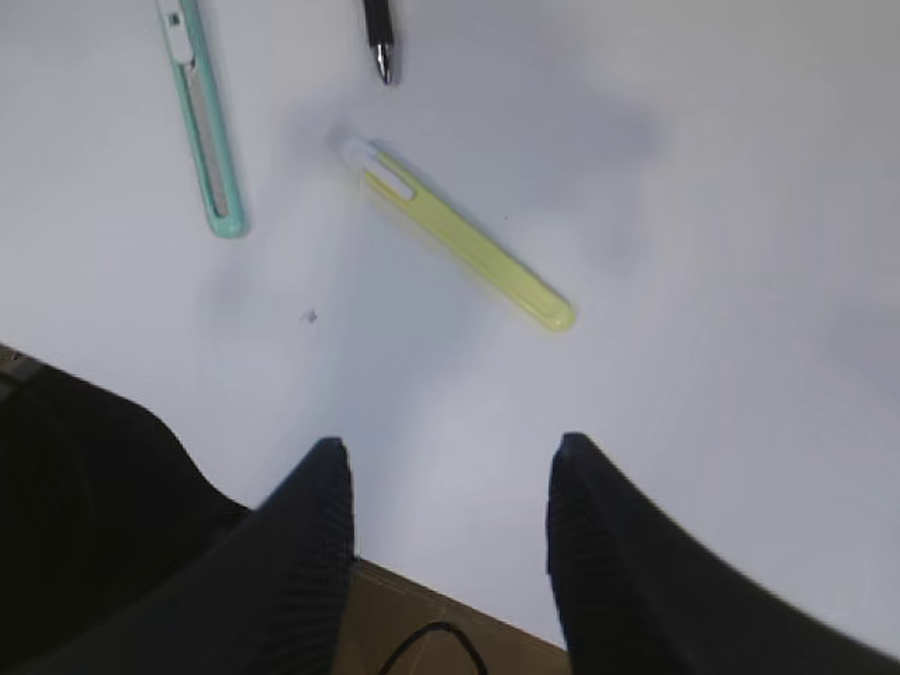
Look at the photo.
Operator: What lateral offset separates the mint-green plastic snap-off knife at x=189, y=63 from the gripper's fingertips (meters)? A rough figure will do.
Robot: left 0.11 m
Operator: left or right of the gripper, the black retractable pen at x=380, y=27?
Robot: left
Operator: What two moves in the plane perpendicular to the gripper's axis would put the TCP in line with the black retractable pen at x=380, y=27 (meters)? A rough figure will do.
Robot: left 0.02 m and up 0.06 m
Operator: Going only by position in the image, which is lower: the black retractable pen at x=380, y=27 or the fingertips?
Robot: the fingertips
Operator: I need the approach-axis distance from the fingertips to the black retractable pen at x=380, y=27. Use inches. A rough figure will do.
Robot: around 9 in
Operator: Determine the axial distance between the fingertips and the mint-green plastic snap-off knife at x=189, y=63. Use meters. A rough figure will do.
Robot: around 0.23 m
